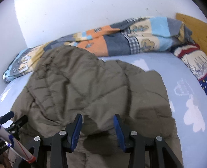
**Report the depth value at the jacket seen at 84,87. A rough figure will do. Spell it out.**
fourteen centimetres

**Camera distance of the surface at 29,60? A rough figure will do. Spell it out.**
forty-nine centimetres

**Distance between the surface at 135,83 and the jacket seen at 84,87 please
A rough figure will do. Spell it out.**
thirteen centimetres

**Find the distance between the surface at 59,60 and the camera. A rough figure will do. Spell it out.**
eighteen centimetres

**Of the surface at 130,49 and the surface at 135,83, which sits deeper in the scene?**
the surface at 130,49

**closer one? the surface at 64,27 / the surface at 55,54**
the surface at 55,54

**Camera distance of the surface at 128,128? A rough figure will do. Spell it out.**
eight centimetres

